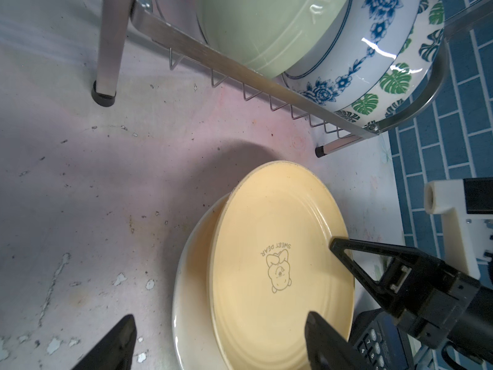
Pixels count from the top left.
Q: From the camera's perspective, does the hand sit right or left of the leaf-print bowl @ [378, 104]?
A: Left
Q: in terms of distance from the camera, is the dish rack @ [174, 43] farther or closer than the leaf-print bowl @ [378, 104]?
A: Closer
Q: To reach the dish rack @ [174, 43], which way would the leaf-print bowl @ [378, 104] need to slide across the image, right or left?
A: Left
